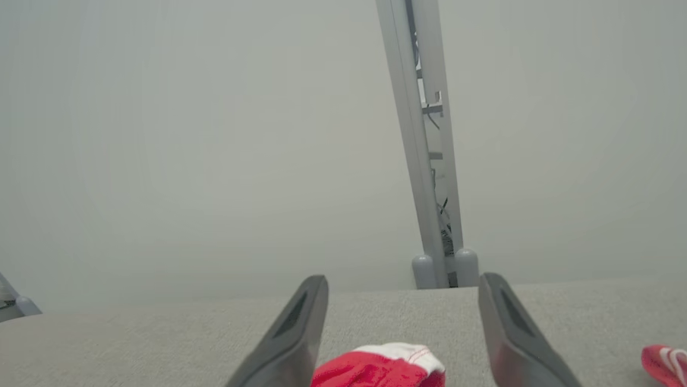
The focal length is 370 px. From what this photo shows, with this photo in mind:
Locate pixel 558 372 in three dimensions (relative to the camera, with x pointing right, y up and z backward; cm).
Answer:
(4.0, -3.4, -6.2)

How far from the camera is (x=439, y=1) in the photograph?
494 mm

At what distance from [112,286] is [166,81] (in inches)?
19.10

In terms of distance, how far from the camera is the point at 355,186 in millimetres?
614

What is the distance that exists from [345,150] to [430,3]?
0.225 metres

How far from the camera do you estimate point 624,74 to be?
17.81 inches

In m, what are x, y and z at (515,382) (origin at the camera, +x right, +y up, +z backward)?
(0.035, -0.039, -0.069)

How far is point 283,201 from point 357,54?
0.262m

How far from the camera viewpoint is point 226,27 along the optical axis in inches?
22.56

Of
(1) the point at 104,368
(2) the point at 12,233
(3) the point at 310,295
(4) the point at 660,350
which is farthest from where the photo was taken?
(2) the point at 12,233

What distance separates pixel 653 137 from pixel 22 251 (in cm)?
119.4

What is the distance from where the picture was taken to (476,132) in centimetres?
54.0

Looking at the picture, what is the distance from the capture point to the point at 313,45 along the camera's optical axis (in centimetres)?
55.0

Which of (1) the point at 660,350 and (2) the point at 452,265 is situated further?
(2) the point at 452,265

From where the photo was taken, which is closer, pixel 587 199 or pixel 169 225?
pixel 587 199

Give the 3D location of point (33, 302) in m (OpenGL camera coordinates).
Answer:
(-0.735, -0.260, -0.950)

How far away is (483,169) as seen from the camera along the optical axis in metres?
0.557

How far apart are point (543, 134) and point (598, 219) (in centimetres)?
16.5

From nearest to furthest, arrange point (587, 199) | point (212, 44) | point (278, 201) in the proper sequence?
point (587, 199), point (212, 44), point (278, 201)

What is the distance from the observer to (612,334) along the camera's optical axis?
24.0 centimetres

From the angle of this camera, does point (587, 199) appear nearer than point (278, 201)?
Yes

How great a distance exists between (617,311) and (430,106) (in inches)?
14.49

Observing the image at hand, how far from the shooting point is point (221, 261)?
2.447 ft
